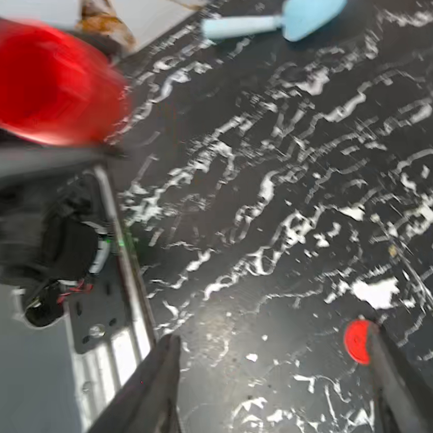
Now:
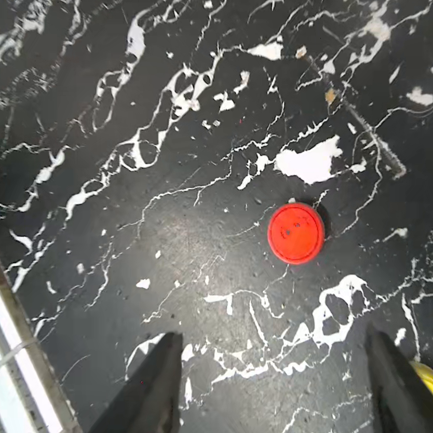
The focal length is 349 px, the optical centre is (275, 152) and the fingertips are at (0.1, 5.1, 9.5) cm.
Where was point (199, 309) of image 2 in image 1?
[290, 384]
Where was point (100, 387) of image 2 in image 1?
[210, 430]
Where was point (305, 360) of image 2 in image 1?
out of view
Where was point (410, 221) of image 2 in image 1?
out of view
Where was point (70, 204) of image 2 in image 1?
[208, 290]
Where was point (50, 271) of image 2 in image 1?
[187, 335]
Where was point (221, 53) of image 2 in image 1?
[323, 209]
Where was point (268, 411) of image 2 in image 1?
out of view
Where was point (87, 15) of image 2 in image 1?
[238, 167]
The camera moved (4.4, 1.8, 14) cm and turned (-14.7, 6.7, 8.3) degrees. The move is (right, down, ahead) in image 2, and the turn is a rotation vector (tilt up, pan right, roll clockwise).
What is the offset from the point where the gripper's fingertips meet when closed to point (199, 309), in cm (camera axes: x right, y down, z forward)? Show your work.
Same point in image 1: (290, 384)
Lens distortion: small
Without the rotation = (290, 384) rotated by (14.7, -6.7, -8.3) degrees = (273, 270)
Disparity in x = 273 - 199 = 74 px
Pixels from centre = 273 - 275 = -2 px
Depth = (focal length × move right - pixels from centre × move ahead) / disparity = (349 × 4.4 - (-2) × 14) / 74 = (1535.6 - (-28)) / 74 = 1563.6 / 74 = 21.1 cm
Right of the camera ≈ -4.6 cm
Down from the camera ≈ 8.9 cm
Offset = (right, down, depth) - fingertips = (-4.6, 8.9, 21.1) - (0.1, 5.1, 9.5) = (-4.7, 3.8, 11.6) cm
If I closed now, would that point be between the fingertips? no
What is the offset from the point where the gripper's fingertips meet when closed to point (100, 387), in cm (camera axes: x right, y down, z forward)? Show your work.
Same point in image 1: (210, 430)
Lens distortion: small
Without the rotation = (210, 430) rotated by (14.7, -6.7, -8.3) degrees = (210, 318)
Disparity in x = 210 - 100 = 110 px
Pixels from centre = 210 - 275 = -65 px
Depth = (focal length × move right - pixels from centre × move ahead) / disparity = (349 × 4.4 - (-65) × 14) / 110 = (1535.6 - (-910)) / 110 = 2445.6 / 110 = 22.2 cm
Right of the camera ≈ -11.1 cm
Down from the camera ≈ 13.9 cm
Offset = (right, down, depth) - fingertips = (-11.1, 13.9, 22.2) - (0.1, 5.1, 9.5) = (-11.2, 8.8, 12.7) cm
If I closed now, would that point be between the fingertips? no
